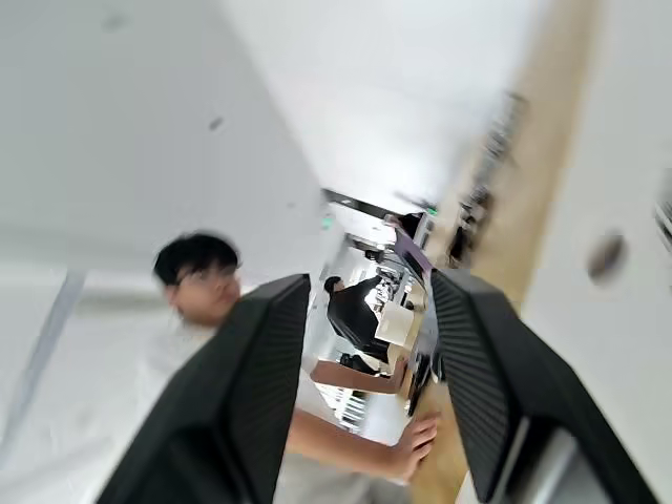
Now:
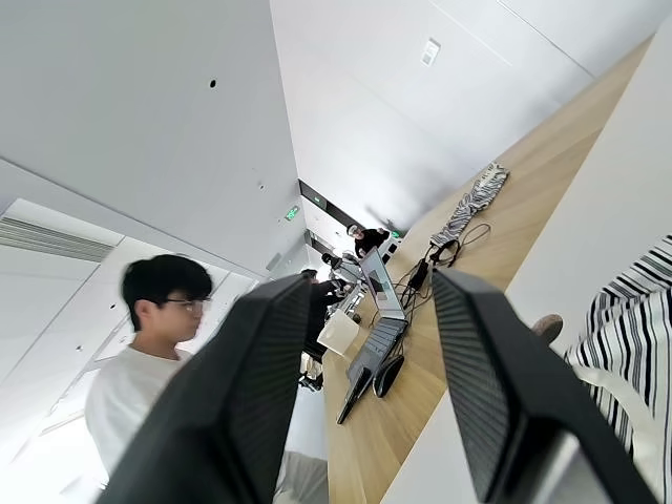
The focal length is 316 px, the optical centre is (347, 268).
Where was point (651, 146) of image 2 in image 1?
out of view
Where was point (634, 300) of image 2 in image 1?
out of view
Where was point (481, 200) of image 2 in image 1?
[504, 140]
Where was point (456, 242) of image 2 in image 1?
[488, 196]
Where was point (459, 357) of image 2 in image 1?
on the gripper
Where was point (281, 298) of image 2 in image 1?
on the gripper
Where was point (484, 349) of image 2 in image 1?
on the gripper
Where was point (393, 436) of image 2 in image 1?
hidden
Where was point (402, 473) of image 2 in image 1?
hidden
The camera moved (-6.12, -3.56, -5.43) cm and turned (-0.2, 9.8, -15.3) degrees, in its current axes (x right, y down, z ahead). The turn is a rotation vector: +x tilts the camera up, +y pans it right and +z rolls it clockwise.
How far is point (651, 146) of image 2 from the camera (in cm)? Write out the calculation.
Match in image 1: out of view, so can't triangulate
Estimated depth: about 44.4 cm
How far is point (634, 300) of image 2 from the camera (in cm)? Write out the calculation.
Match in image 1: out of view, so can't triangulate
Estimated depth: about 31.0 cm
